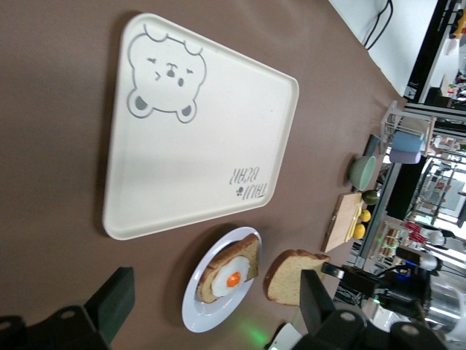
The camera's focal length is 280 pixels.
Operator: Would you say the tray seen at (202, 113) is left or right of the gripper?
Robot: For alignment with the tray seen at (202, 113), the direction of travel is left.
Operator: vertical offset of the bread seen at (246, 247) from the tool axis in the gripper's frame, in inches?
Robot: For the arm to point straight at the bread seen at (246, 247), its up/down shift in the tool frame is 4.0 inches down.
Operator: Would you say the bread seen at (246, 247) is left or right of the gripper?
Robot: For alignment with the bread seen at (246, 247), the direction of travel is right.
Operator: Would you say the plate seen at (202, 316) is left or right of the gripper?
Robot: For alignment with the plate seen at (202, 316), the direction of travel is left.
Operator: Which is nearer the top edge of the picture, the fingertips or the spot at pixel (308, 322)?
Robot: The fingertips are nearer the top of the picture than the spot at pixel (308, 322).
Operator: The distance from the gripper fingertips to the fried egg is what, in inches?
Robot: The distance separating the fried egg from the fingertips is 15.2 inches.
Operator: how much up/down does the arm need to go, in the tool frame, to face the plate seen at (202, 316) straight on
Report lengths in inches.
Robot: The tool-frame vertical offset from the gripper line to the plate seen at (202, 316) comes out to 9.1 inches down.
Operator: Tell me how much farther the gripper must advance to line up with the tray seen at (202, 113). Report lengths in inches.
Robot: Along the gripper's pointing direction, the tray seen at (202, 113) lies ahead of the fingertips by 9.9 inches.
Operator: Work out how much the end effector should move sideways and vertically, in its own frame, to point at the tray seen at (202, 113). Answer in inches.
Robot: The in-plane displacement from the gripper axis to the tray seen at (202, 113) amounts to 1.4 inches left and 5.3 inches up.
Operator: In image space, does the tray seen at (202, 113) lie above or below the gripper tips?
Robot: The tray seen at (202, 113) appears above the gripper tips in the picture.
